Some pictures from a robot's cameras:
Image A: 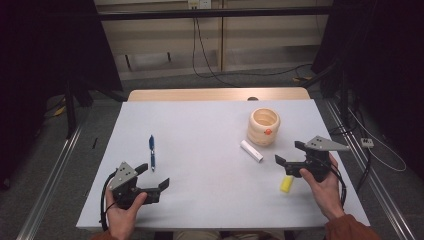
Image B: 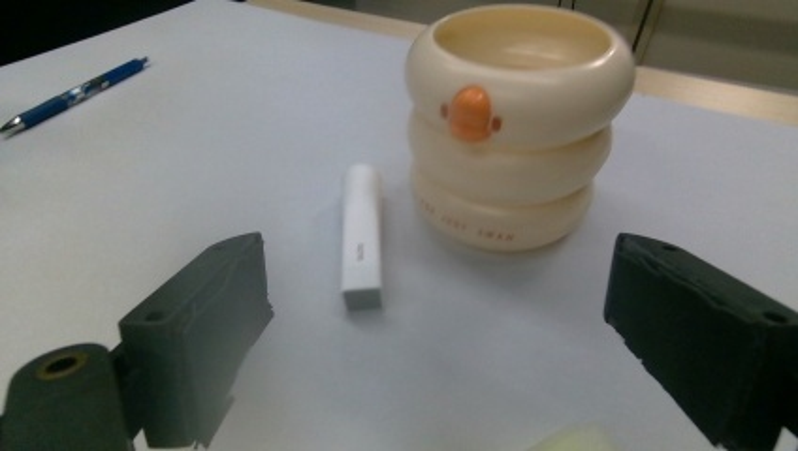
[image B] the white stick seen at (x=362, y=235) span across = 1.9 centimeters
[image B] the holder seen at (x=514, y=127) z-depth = 16.1 centimeters
